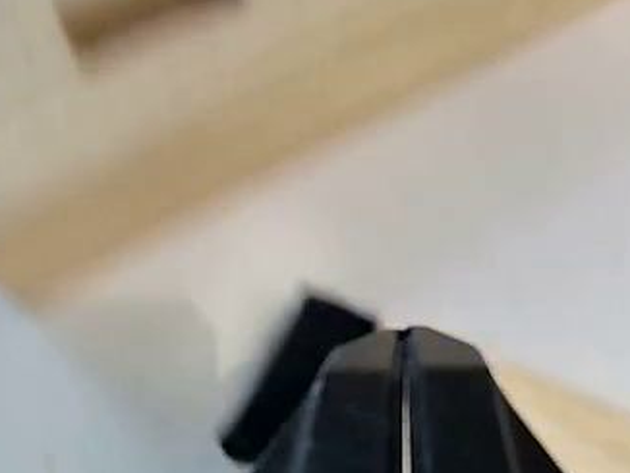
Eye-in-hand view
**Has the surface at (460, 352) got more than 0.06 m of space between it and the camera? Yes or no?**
yes

